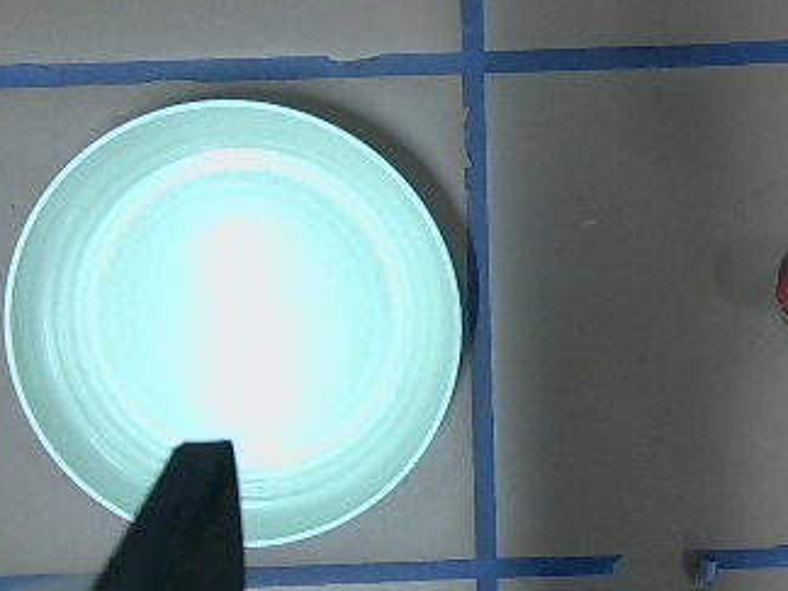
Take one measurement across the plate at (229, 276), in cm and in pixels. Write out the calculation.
True span ≈ 19.8 cm
Edges: (9, 270), (459, 367)
Apparent span = √((459 − 9)² + (367 − 270)²) = 460 px
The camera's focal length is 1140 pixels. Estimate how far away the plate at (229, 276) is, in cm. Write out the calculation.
Depth = focal length × true span ÷ apparent span = 1140 × 19.8 ÷ 460 = 49.1 cm
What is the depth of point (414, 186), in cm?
50.5
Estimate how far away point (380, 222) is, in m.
0.50
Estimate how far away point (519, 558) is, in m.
0.53
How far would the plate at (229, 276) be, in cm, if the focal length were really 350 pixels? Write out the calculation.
Depth = focal length × true span ÷ apparent span = 350 × 19.8 ÷ 460 = 15.1 cm
